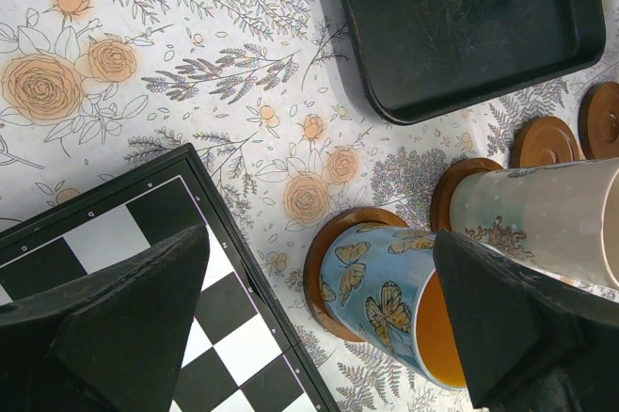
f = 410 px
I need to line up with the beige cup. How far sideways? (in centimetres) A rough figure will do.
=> 16 cm right
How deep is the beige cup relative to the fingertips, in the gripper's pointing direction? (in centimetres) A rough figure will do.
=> 7 cm
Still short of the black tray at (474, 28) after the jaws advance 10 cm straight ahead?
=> yes
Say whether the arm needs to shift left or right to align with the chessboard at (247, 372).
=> left
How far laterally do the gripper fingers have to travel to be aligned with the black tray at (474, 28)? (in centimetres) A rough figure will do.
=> 14 cm right
